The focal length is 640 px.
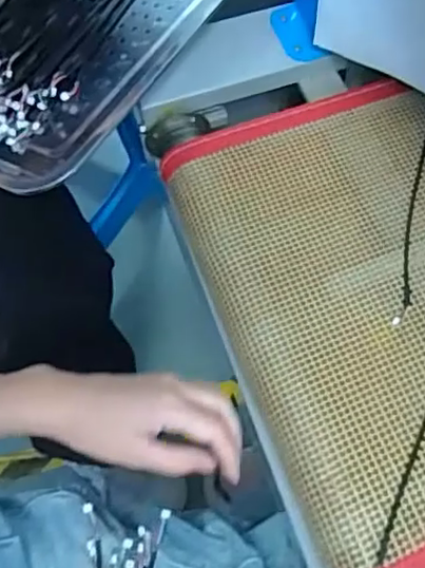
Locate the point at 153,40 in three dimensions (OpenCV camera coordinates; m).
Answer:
(-0.059, -0.243, 0.623)

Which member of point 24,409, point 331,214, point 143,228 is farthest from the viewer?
point 143,228

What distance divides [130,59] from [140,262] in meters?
0.658

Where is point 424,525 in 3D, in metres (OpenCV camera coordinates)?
(0.144, 0.160, 0.443)

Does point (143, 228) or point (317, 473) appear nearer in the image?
point (317, 473)

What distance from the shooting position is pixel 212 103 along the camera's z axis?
24.01 inches

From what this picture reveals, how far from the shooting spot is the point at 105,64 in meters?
0.622

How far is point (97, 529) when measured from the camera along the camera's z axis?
1.825 ft

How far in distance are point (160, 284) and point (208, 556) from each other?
2.359ft

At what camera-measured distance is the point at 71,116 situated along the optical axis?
597 mm

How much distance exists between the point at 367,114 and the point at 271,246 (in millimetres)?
163

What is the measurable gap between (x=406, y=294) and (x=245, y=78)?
25.6 centimetres

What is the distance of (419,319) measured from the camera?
0.502 meters

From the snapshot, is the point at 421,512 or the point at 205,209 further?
the point at 205,209

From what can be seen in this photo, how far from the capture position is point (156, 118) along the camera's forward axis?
1.989ft

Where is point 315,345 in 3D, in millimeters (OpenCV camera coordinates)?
(83, 47, 515)

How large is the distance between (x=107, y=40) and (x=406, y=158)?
0.319 meters

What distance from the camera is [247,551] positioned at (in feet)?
1.884

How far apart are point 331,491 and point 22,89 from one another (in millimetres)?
437

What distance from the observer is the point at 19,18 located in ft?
2.130

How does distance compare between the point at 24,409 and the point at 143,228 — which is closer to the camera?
the point at 24,409

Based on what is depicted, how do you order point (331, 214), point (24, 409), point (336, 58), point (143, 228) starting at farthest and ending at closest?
point (143, 228) → point (336, 58) → point (331, 214) → point (24, 409)

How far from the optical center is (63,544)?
21.53 inches
